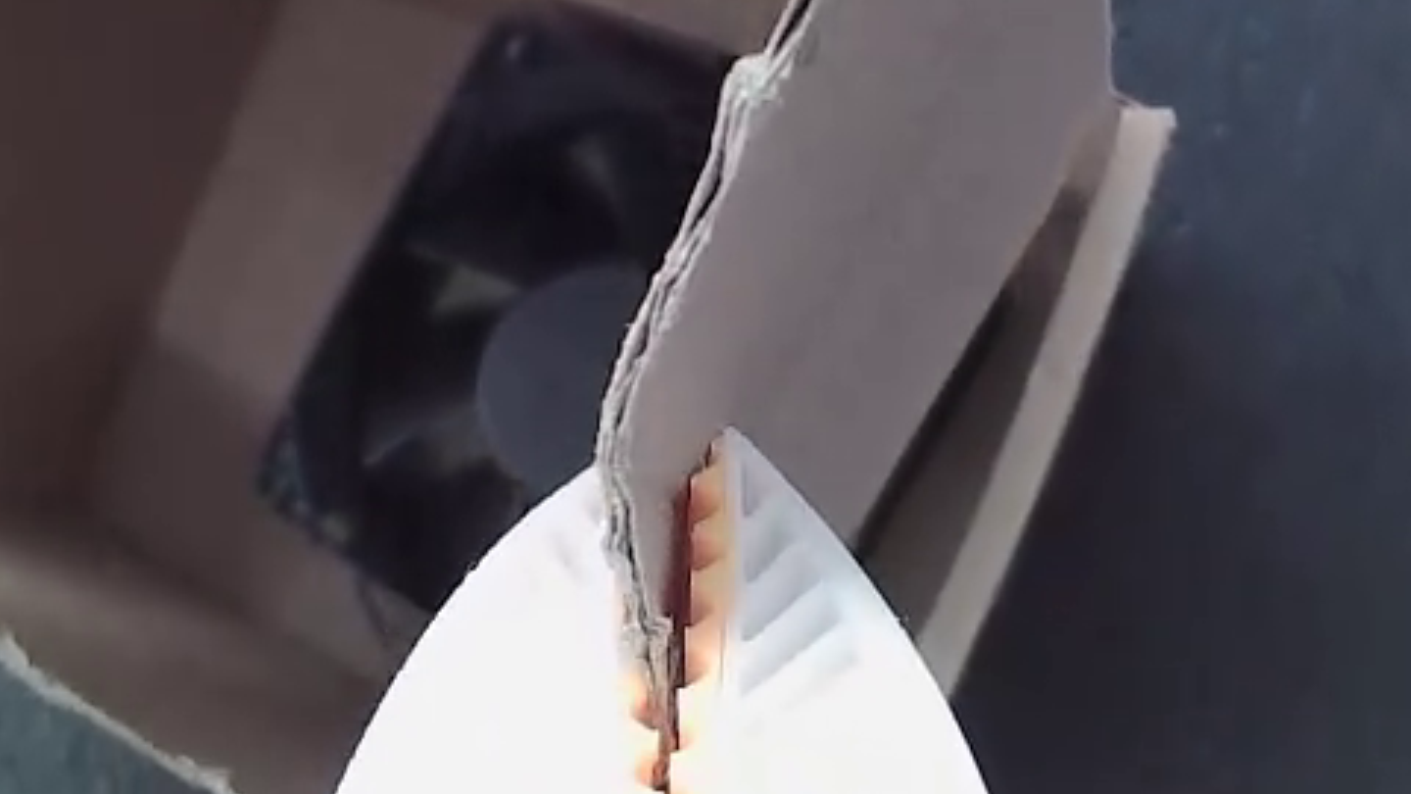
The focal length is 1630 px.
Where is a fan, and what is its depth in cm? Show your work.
Pixel: (442, 410)
Opposite edges: (361, 570), (651, 38)
Size in pixels = √((651 - 361)² + (570 - 38)²) = 606 px
Actual size ≈ 9.7 cm
Depth = focal length · actual size / size in pixels = 1630 · 9.7 / 606 = 26.1 cm
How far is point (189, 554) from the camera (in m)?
0.288
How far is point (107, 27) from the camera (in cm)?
26.2
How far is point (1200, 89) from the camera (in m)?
0.267
